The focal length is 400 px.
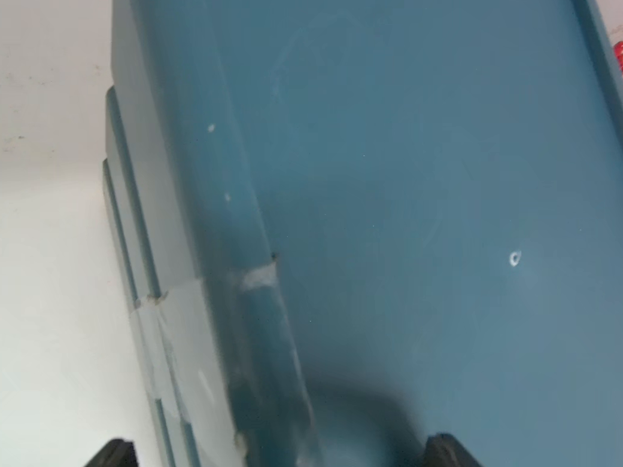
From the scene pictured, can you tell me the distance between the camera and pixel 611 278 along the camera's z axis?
159mm

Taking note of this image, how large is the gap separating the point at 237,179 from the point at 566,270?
12.6 cm

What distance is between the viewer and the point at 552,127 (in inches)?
6.26

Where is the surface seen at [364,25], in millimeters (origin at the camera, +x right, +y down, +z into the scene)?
(15, -57, 119)

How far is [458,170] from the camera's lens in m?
0.129

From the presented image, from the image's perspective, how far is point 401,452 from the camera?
0.326 feet

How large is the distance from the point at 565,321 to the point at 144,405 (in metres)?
0.254

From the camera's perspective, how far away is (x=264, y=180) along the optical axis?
0.309 ft

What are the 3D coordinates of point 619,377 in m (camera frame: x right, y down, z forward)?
(0.107, 0.047, 0.150)

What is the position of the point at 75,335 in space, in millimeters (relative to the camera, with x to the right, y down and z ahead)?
(-160, 65, 260)

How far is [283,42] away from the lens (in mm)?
103

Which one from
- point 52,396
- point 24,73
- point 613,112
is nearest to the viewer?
point 613,112

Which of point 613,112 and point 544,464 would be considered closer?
point 544,464

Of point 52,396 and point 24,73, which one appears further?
point 24,73

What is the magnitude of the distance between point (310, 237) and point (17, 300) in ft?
0.808

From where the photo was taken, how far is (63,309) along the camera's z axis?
26.0 cm

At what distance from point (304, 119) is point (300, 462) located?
0.072m

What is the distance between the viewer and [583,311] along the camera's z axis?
14.7 centimetres

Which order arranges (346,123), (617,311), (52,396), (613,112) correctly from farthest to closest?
(52,396), (613,112), (617,311), (346,123)

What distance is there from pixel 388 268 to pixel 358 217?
0.015m

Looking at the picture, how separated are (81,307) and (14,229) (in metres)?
0.065

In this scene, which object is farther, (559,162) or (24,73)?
(24,73)

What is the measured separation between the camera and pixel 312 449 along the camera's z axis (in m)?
0.072
